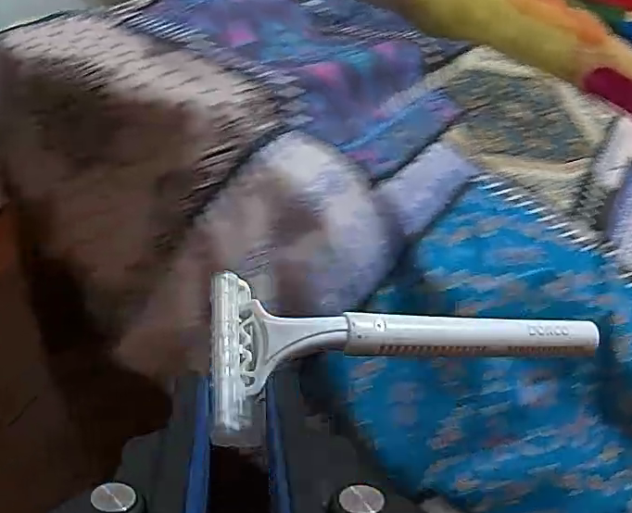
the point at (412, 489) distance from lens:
0.331 metres
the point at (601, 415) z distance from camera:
0.341 metres
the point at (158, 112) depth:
0.341 metres
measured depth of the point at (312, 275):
0.337 metres
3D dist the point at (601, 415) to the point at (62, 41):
0.478 metres
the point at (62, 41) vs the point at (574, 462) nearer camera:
The point at (574, 462)
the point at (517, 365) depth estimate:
0.339 metres
